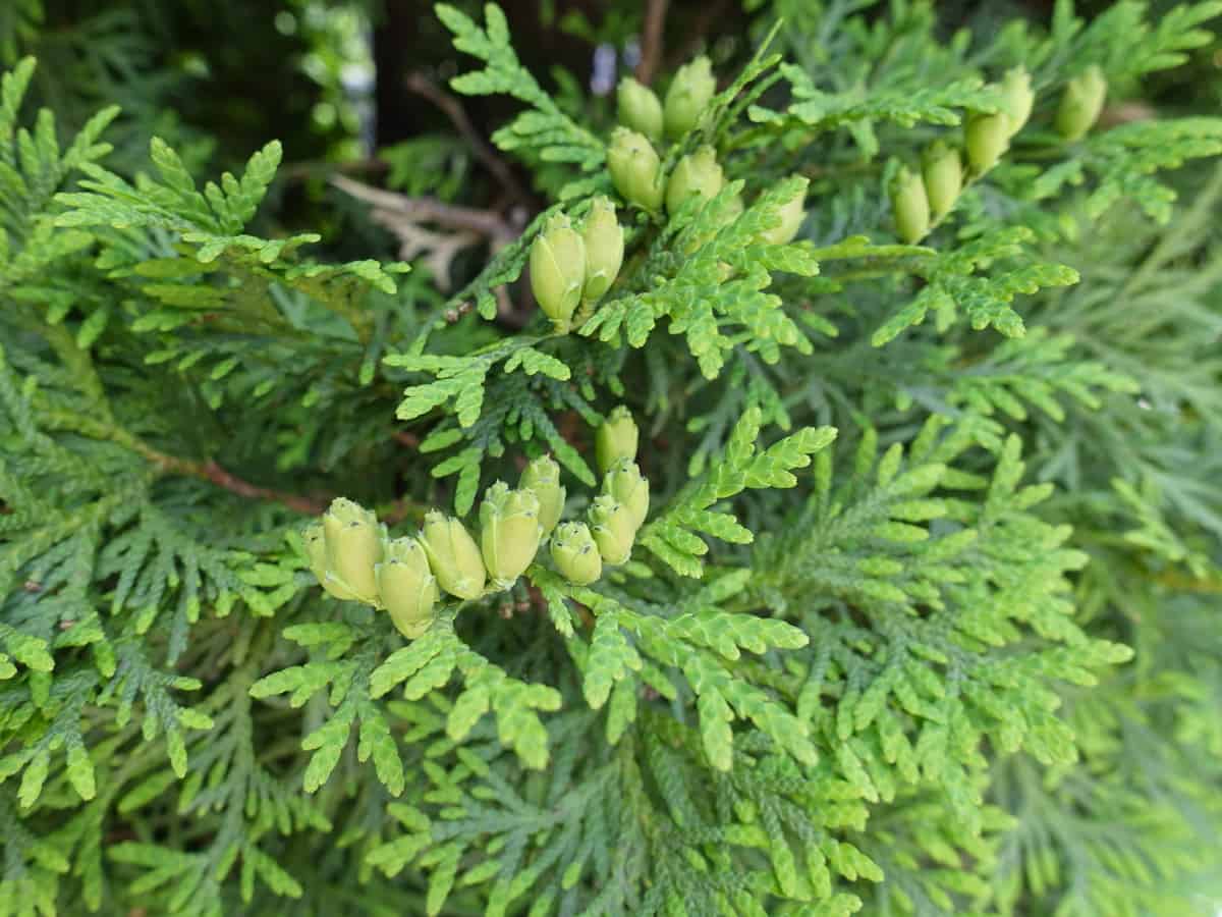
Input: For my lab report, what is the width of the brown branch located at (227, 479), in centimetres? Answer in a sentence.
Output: The physical width of the brown branch located at (227, 479) comes out to 0.2 centimetres.
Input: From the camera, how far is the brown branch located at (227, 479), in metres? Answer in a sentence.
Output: Looking through the camera, the brown branch located at (227, 479) is about 0.138 metres away.
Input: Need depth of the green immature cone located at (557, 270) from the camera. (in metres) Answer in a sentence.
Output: The green immature cone located at (557, 270) appears at a camera distance of 0.111 metres.
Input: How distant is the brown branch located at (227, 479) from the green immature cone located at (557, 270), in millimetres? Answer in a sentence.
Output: The distance from the green immature cone located at (557, 270) to the brown branch located at (227, 479) is 49 millimetres.
